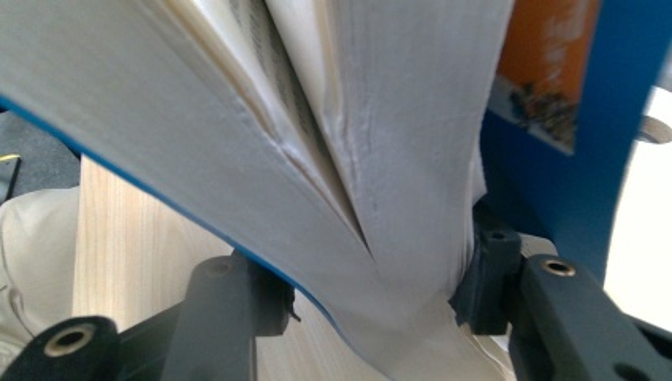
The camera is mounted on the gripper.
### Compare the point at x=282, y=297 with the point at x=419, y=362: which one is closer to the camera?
point at x=282, y=297

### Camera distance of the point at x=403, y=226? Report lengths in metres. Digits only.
0.069

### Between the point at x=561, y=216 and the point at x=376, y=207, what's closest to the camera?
point at x=376, y=207

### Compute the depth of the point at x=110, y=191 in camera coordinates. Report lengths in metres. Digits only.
0.306

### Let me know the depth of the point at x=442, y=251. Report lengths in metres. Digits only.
0.075

